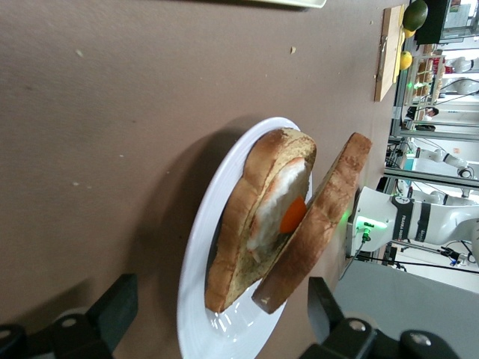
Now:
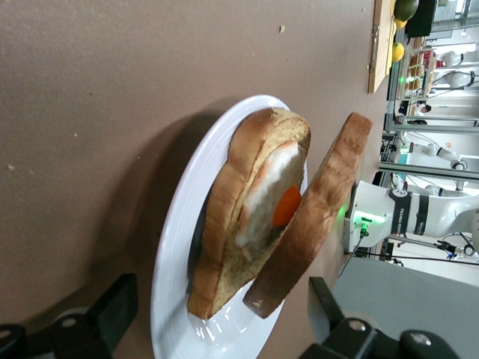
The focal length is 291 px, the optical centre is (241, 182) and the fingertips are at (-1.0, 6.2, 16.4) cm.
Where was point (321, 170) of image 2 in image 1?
[324, 186]
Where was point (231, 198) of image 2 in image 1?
[245, 208]
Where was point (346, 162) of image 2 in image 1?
[347, 180]
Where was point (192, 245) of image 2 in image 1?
[211, 248]
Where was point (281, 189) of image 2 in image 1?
[288, 201]
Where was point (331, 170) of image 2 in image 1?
[332, 187]
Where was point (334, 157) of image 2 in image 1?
[336, 175]
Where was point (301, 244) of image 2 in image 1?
[305, 251]
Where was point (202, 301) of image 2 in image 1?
[216, 297]
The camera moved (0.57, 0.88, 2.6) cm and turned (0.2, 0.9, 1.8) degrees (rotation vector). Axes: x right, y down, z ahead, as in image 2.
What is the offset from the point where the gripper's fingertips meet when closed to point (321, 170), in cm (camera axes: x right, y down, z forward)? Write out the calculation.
Same point in image 1: (324, 186)
Lens distortion: small
Without the rotation = (324, 186) rotated by (-0.2, -0.9, -1.8) degrees = (319, 184)
Shift in y = 184 - 170 = 14 px
Pixels from centre = 184 - 182 = 2 px
Depth = (focal length * move down - pixels from centre * move ahead) / shift = (291 * 0.88 - 2 * 2.6) / 14 = (256.08 - 5.2) / 14 = 250.88 / 14 = 17.9 cm
Right of the camera = (x - centre x) * depth / focal length = (321 - 241) * 17.9 / 291 = 4.9 cm
Down from the camera = (y - centre y) * depth / focal length = (170 - 182) * 17.9 / 291 = -0.7 cm
Offset = (right, down, depth) - fingertips = (4.9, -0.7, 17.9) - (-1.0, 6.2, 16.4) = (5.9, -6.9, 1.5) cm
Between the fingers? no
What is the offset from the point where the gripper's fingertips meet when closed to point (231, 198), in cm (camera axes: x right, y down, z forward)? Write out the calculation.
Same point in image 1: (245, 208)
Lens distortion: small
Without the rotation = (245, 208) rotated by (-0.2, -0.9, -1.8) degrees = (241, 209)
Shift in y = 209 - 198 = 11 px
Pixels from centre = 209 - 182 = 27 px
Depth = (focal length * move down - pixels from centre * move ahead) / shift = (291 * 0.88 - 27 * 2.6) / 11 = (256.08 - 70.2) / 11 = 185.88 / 11 = 16.9 cm
Right of the camera = (x - centre x) * depth / focal length = (231 - 241) * 16.9 / 291 = -0.6 cm
Down from the camera = (y - centre y) * depth / focal length = (198 - 182) * 16.9 / 291 = 0.9 cm
Offset = (right, down, depth) - fingertips = (-0.6, 0.9, 16.9) - (-1.0, 6.2, 16.4) = (0.4, -5.3, 0.5) cm
Between the fingers? no
